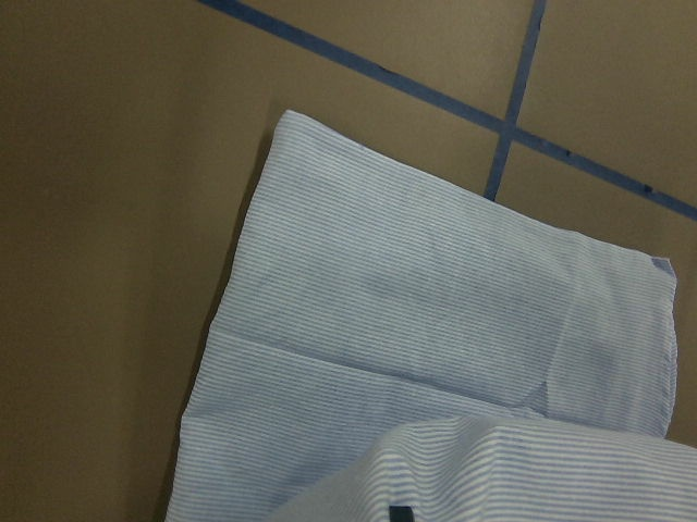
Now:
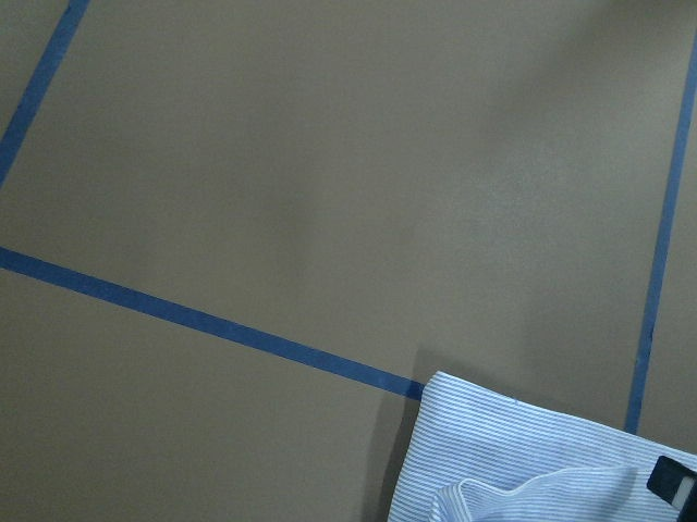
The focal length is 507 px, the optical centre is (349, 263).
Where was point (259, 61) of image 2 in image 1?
out of view
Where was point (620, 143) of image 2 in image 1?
out of view
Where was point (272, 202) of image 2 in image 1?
out of view
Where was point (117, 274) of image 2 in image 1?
out of view
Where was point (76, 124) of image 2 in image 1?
out of view
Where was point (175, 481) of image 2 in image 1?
[80, 93]
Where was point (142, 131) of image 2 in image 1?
out of view
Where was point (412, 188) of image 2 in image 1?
out of view
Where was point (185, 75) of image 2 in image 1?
out of view
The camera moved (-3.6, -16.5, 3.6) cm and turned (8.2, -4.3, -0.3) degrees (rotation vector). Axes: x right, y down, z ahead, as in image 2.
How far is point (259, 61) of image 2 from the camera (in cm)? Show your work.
In image 1: out of view, so can't triangulate
Depth ≈ 30.2 cm
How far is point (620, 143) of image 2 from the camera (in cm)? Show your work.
In image 1: out of view, so can't triangulate
Depth ≈ 34.8 cm
